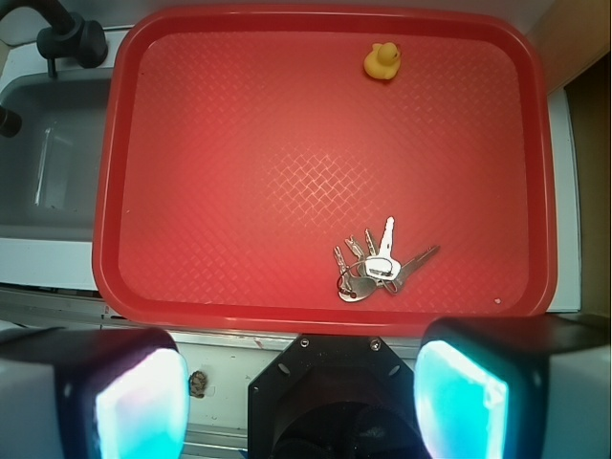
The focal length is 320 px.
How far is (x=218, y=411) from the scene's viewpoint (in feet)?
0.966

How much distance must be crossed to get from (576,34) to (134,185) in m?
0.424

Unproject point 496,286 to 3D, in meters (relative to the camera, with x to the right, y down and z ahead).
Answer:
(0.192, 0.049, 0.284)

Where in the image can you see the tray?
(238,171)

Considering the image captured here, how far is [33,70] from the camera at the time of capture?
0.352 metres

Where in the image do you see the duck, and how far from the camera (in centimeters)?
(382, 62), 29.5 centimeters

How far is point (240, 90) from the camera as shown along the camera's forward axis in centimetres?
30.6

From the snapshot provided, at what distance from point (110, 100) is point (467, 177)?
0.358m

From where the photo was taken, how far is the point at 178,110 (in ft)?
1.007

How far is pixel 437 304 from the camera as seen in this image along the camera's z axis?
28.4 cm

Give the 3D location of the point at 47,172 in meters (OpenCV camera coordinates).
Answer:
(-0.278, -0.070, 0.342)

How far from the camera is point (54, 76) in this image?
1.141 ft

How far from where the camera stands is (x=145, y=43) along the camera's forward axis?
1.035 ft

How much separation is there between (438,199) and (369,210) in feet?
0.219

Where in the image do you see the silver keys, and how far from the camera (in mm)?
(375, 264), 287 mm

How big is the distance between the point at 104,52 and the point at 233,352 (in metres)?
0.359

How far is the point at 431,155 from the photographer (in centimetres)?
29.7
